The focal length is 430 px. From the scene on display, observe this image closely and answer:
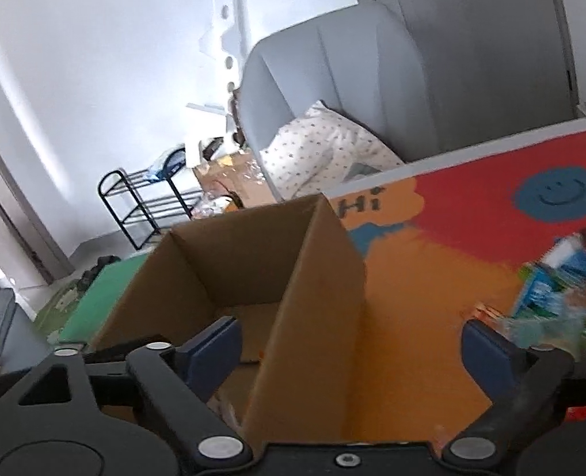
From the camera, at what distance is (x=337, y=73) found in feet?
3.276

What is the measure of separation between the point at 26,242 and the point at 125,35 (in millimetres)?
1675

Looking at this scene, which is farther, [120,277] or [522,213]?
[120,277]

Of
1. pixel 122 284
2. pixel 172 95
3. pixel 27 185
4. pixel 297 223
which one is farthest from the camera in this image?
pixel 27 185

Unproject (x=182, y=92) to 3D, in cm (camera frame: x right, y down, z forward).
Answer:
(-56.8, -72.0, 202.8)

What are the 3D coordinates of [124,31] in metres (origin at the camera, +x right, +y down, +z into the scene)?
(-0.885, -1.022, 1.881)

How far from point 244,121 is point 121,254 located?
1882 mm

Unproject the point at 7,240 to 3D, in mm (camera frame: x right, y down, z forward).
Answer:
(-2139, 40, 2678)

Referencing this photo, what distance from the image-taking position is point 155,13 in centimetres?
180.2

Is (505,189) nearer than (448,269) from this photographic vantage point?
No

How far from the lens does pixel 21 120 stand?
2330 mm

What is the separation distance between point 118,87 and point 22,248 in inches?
58.33

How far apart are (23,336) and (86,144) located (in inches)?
51.43

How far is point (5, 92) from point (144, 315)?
2.789 metres

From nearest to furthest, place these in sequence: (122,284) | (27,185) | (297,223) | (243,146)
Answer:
(297,223), (122,284), (243,146), (27,185)

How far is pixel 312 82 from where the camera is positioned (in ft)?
3.331

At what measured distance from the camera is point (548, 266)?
0.837 ft

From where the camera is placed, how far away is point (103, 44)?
194.0cm

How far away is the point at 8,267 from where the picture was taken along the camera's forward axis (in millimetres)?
2907

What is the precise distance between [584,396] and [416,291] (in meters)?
0.268

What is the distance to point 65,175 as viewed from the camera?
2.531 metres

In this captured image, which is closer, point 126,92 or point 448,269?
point 448,269

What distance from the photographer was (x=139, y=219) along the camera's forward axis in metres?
2.563
